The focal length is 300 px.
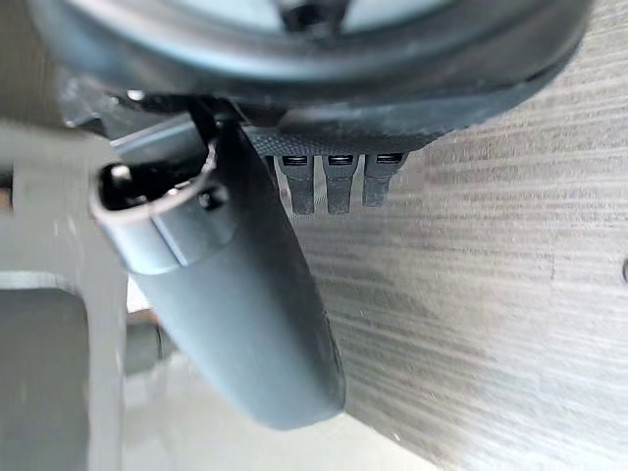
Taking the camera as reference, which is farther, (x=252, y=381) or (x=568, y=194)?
(x=568, y=194)

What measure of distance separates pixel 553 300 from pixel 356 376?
50.1 centimetres

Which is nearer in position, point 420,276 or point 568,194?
point 568,194

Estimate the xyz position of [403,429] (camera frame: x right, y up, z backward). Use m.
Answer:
(0.208, -0.465, -0.721)

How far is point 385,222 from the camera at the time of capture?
0.755 meters

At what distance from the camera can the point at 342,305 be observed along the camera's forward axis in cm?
84.2

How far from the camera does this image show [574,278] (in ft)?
1.685

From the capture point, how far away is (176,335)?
61mm

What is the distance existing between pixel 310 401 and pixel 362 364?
2.598 ft

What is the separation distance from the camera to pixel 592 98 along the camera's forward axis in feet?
1.626

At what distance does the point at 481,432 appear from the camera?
610 millimetres

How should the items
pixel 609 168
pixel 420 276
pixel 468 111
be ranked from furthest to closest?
pixel 420 276, pixel 609 168, pixel 468 111

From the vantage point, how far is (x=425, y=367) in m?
0.688

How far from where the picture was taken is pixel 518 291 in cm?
56.8

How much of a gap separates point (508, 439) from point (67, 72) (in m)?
0.792

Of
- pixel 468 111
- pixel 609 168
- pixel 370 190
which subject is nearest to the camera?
pixel 468 111

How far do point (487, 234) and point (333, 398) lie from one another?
2.058ft

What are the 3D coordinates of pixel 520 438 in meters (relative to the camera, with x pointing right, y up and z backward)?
(0.389, -0.384, -0.563)

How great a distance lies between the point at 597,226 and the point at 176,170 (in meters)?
0.662

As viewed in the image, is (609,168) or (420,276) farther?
(420,276)

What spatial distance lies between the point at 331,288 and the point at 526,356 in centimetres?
48.0

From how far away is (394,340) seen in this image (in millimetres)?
738

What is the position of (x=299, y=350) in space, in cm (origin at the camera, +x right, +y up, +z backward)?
(-0.4, -2.6, -6.9)
